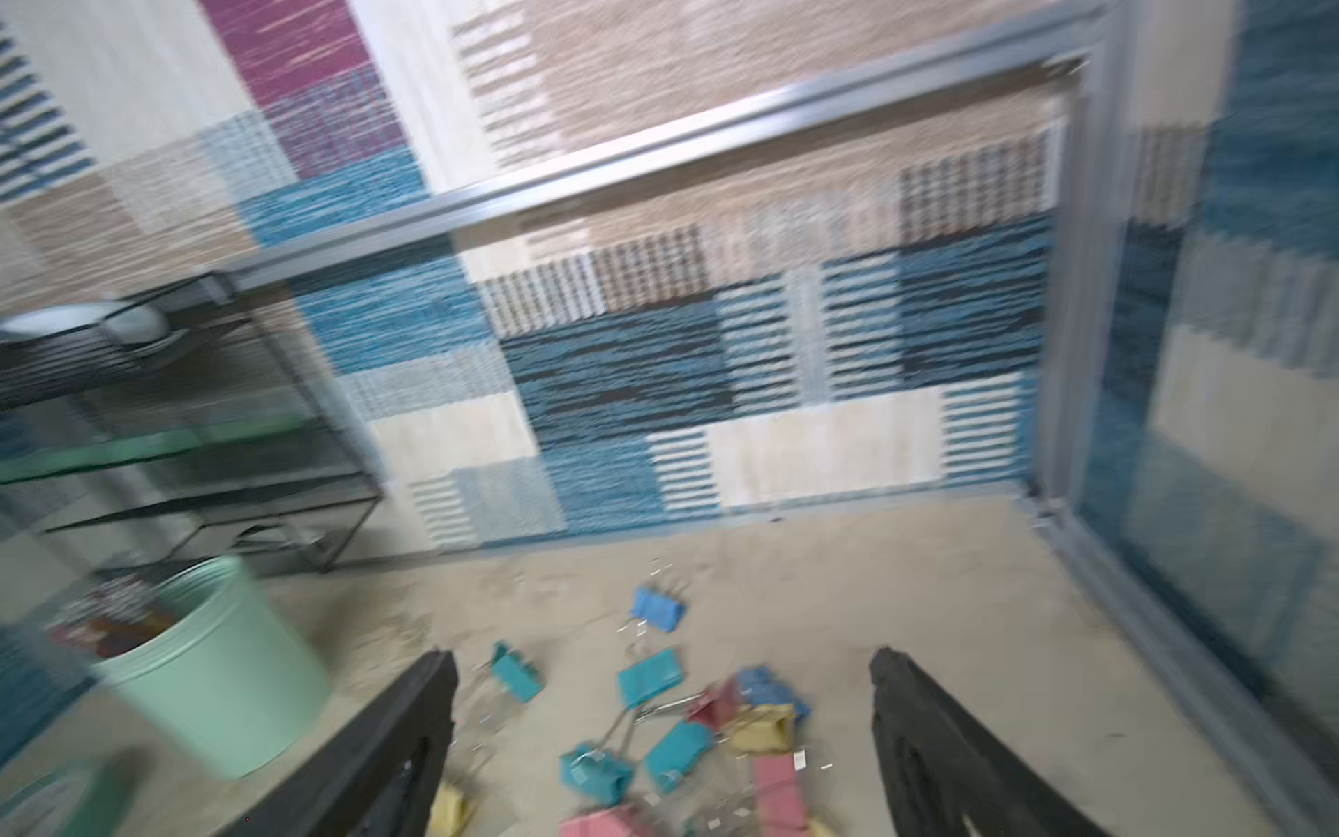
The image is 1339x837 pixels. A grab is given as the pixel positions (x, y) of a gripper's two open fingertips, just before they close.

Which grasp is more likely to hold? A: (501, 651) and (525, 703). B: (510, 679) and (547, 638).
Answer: A

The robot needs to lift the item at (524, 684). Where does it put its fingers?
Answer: [[498, 704], [531, 656]]

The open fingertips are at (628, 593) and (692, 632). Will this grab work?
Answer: Yes

